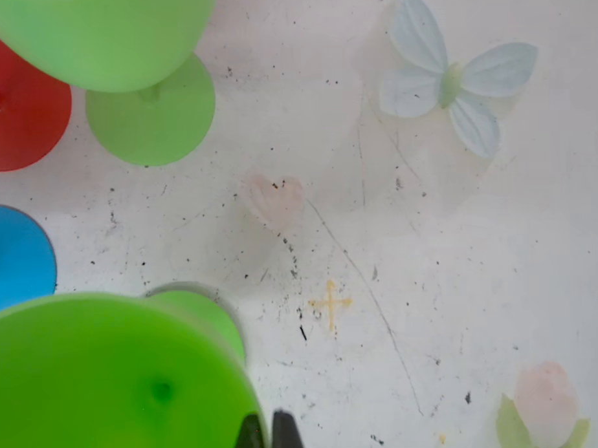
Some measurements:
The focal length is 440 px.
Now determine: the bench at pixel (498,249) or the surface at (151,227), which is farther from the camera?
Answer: the bench at pixel (498,249)
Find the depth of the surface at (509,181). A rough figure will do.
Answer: ~29 centimetres
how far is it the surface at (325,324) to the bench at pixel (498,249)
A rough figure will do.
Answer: ~12 centimetres
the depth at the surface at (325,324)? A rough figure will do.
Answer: ~26 centimetres
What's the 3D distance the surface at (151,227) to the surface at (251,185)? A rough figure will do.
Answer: ~6 centimetres
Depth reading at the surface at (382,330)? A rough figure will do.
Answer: ~27 centimetres
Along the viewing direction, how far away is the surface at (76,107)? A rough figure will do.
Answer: ~24 centimetres
